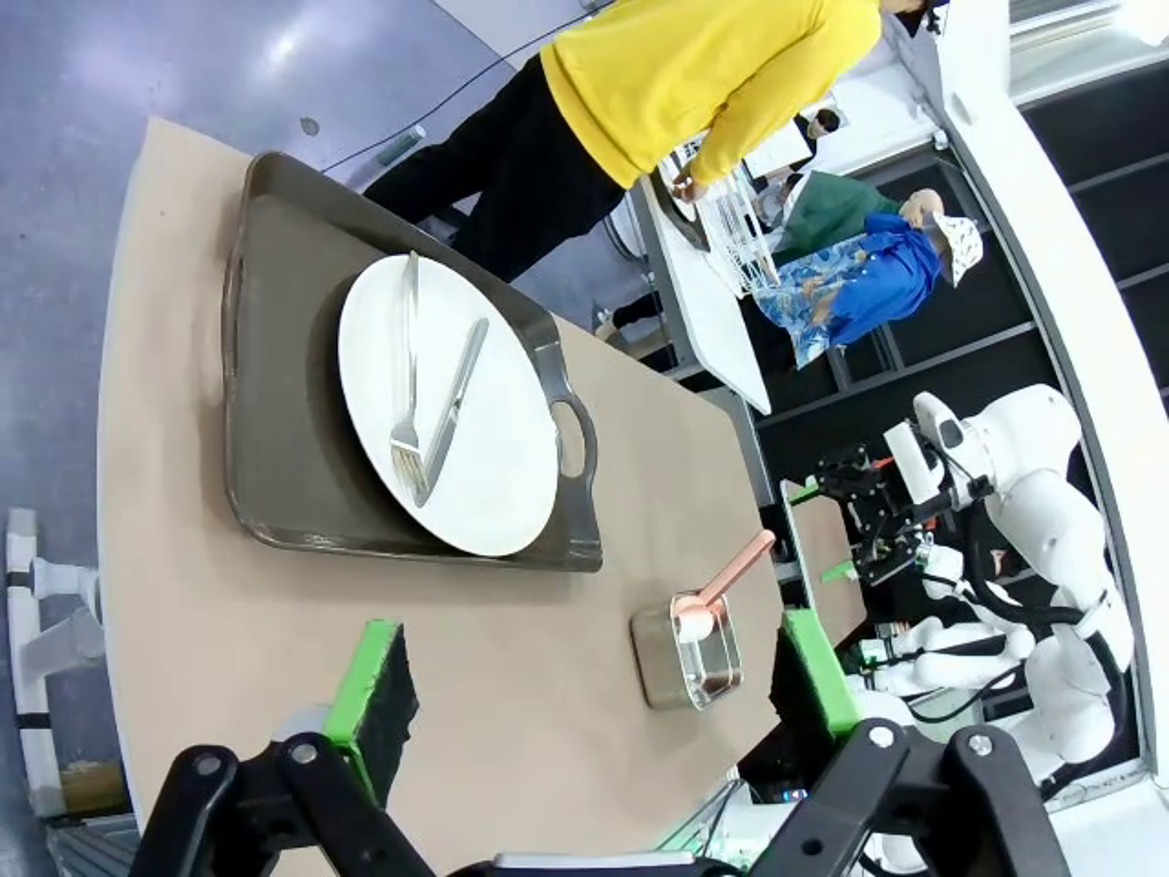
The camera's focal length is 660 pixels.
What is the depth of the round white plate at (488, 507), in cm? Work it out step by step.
Physical span ≈ 24.9 cm
Edges: (376, 264), (519, 548)
Span in the image = sqrt((519 - 376)^2 + (548 - 264)^2) = 318 px
Distance = focal length * physical span / span in the image = 660 * 24.9 / 318 = 51.7 cm
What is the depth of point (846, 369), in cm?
427.2
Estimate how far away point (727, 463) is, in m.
1.203
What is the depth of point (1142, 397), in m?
3.038
